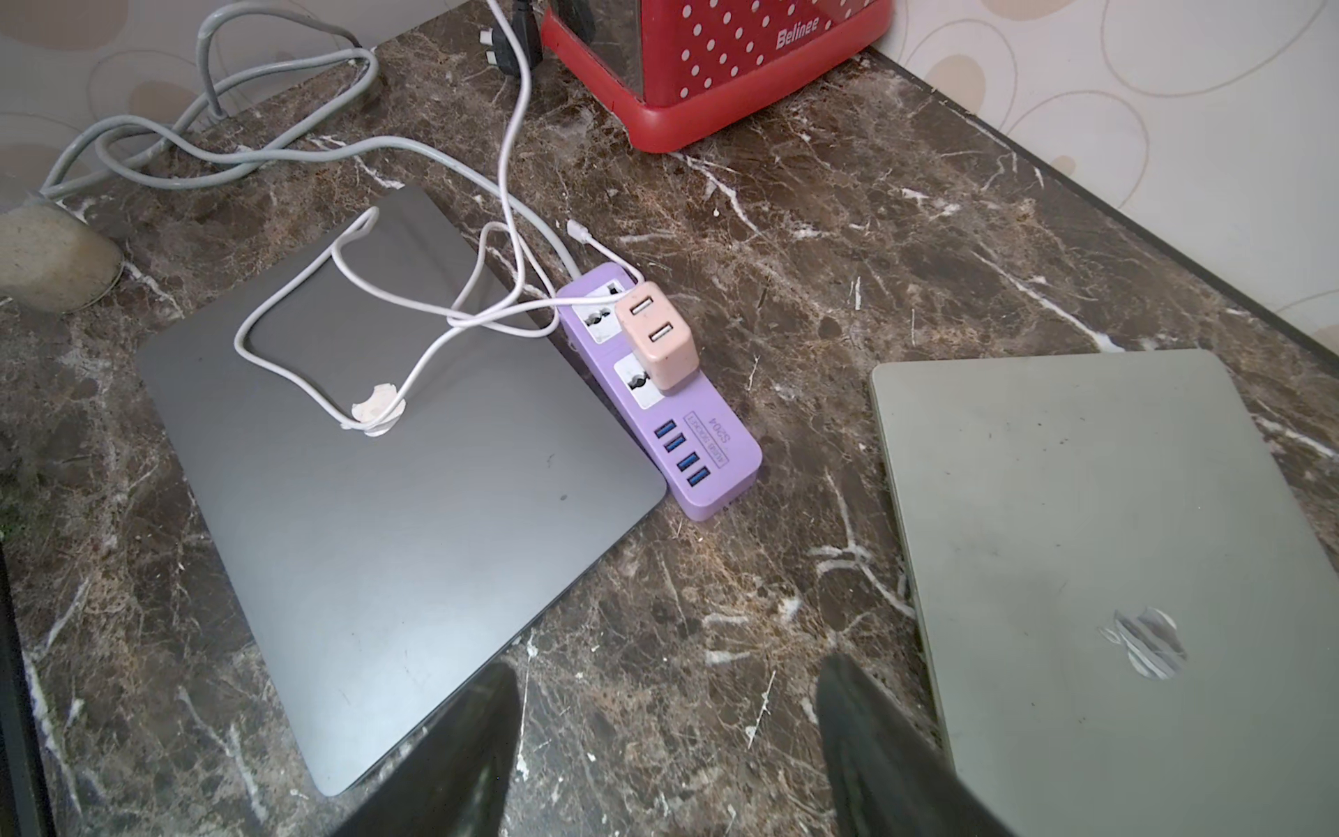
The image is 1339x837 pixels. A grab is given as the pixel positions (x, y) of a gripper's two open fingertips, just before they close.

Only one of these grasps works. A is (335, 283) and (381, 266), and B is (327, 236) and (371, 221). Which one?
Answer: A

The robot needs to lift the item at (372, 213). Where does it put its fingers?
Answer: [[329, 263], [388, 247]]

